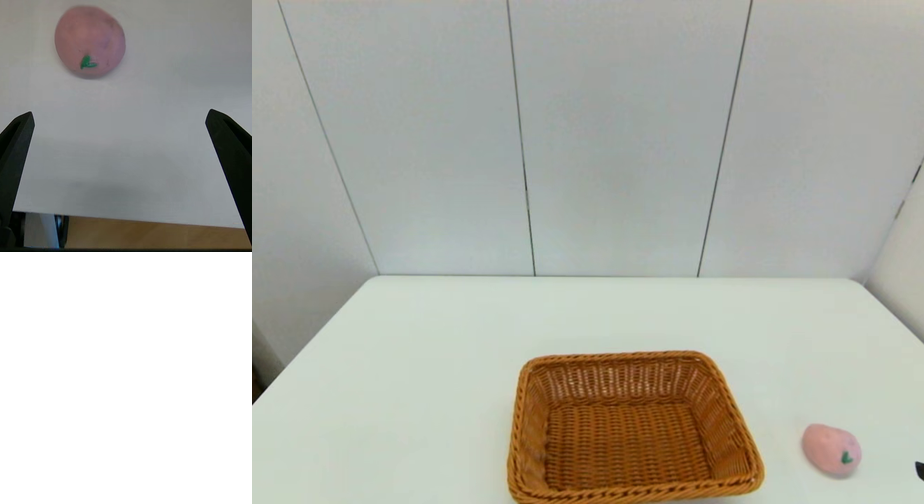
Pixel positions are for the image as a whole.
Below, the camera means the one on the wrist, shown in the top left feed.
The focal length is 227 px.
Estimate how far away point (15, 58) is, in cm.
26.7
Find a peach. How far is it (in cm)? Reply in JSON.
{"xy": [89, 42], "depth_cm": 23.0}
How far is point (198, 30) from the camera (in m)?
0.285
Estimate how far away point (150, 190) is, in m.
0.287
